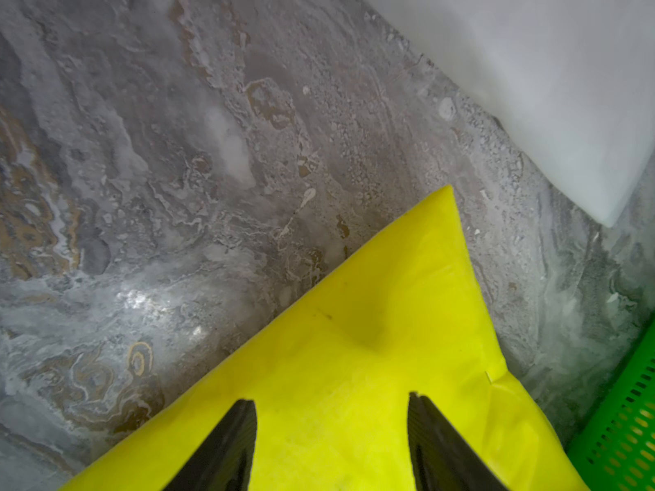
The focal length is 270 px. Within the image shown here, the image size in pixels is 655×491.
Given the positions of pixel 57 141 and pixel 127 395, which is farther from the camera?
pixel 127 395

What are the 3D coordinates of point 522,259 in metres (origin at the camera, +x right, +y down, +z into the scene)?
(0.130, 0.009, 0.179)

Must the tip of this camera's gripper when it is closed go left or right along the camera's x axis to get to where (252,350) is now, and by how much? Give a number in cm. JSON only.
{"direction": "left", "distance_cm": 3.9}

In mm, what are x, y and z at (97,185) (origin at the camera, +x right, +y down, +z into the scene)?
(-91, -22, 111)

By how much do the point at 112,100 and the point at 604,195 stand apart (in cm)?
24.2

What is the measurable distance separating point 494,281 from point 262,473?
16.9 centimetres

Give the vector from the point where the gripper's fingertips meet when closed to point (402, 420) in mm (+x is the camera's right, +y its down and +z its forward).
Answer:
(40, 41, 57)

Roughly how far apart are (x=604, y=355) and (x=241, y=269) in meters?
0.30

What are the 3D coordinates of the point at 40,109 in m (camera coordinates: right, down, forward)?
(-0.104, -0.046, 0.102)

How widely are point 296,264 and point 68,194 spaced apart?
0.310 feet

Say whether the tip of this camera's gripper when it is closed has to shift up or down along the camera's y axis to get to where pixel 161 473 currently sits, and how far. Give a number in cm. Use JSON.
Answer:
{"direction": "down", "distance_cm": 3.6}

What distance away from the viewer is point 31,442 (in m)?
0.12

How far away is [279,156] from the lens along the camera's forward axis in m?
0.13

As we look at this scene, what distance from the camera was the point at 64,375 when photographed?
0.402 ft

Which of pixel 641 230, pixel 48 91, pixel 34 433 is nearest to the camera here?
pixel 48 91

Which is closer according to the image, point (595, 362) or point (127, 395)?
point (127, 395)

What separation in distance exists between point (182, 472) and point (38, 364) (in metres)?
0.10

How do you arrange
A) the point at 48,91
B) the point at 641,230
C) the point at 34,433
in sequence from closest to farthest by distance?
the point at 48,91, the point at 34,433, the point at 641,230

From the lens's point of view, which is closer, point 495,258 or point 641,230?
point 495,258

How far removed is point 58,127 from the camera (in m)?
0.10

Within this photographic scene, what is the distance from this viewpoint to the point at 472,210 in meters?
0.16

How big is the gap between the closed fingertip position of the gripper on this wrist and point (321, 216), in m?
0.08

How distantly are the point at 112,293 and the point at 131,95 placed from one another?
0.252ft

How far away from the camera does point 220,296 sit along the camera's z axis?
0.436 ft

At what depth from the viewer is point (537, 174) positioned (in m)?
0.17

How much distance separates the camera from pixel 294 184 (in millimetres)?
131

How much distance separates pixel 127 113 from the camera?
0.11 m
